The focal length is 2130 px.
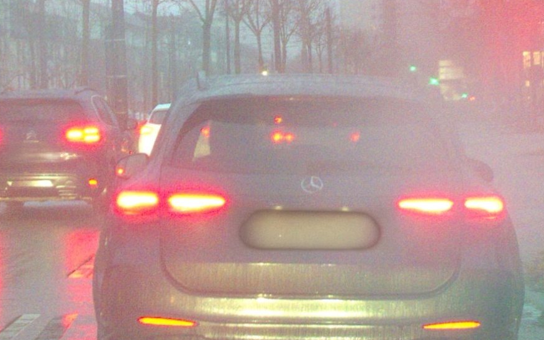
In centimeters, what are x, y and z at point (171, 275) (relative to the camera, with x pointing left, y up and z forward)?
(39, -41, 843)

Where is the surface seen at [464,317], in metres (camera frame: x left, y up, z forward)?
(-0.75, -0.58, 8.35)

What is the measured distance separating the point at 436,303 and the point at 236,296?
0.79m

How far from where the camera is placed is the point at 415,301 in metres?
8.37

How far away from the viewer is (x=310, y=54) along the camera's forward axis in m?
8.38

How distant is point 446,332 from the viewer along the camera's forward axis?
8315 millimetres

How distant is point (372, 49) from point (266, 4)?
0.46m

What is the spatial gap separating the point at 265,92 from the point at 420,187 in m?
0.72

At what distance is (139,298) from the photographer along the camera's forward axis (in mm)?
8430

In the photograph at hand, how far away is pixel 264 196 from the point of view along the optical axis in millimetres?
8399

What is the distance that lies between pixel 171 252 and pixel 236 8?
39.0 inches

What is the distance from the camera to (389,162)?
27.5 feet

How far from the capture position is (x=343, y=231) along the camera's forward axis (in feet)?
27.5

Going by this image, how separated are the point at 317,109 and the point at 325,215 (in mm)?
512

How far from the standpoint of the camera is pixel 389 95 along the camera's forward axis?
27.6ft

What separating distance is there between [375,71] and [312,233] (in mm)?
691

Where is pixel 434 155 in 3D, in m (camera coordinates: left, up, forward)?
(-0.64, 0.06, 8.40)

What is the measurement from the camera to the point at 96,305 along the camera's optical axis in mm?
8350
